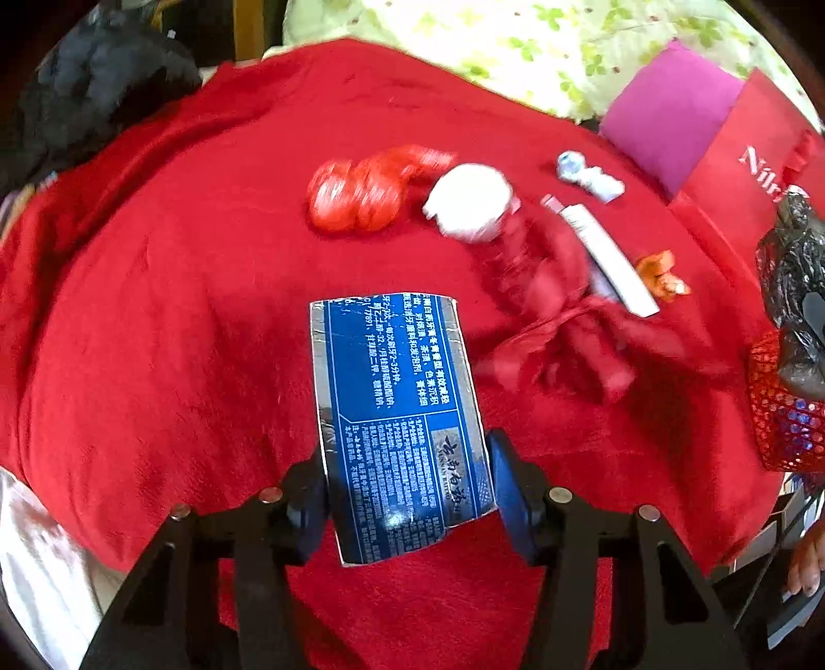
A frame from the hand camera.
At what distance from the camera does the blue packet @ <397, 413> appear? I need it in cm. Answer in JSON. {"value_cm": 9.2}
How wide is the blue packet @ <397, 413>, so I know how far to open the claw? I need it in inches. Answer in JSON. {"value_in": 2.0}
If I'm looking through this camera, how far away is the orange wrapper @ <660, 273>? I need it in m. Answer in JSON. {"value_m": 0.195}
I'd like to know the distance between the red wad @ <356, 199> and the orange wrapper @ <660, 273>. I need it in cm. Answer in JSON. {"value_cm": 24.2}
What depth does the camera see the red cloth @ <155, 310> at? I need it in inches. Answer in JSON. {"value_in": 6.2}
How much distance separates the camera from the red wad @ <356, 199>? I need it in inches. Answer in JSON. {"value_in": 7.0}
